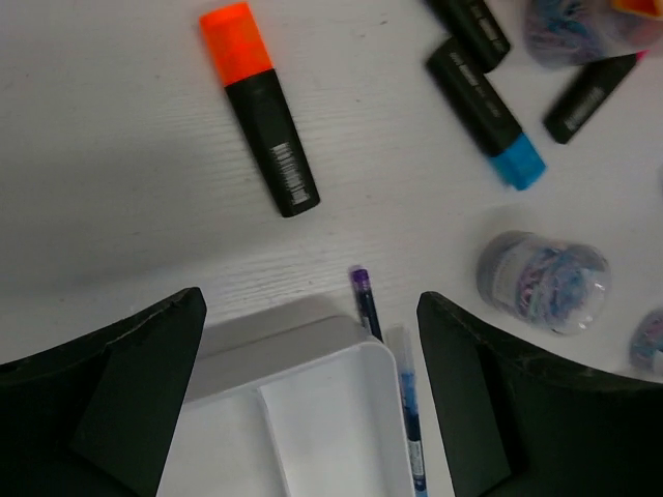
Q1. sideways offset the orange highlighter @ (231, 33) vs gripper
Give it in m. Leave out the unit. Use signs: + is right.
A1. -0.039

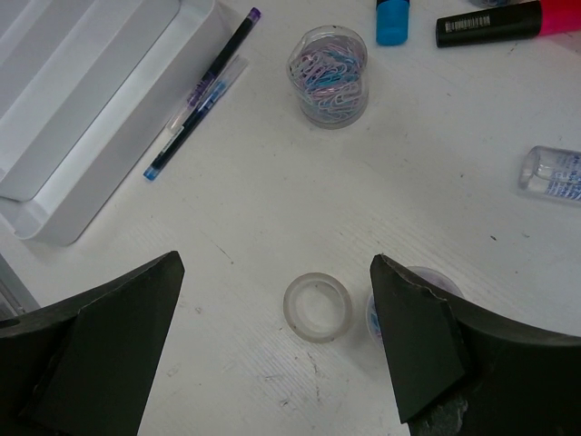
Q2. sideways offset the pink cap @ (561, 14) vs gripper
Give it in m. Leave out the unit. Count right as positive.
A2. 0.208

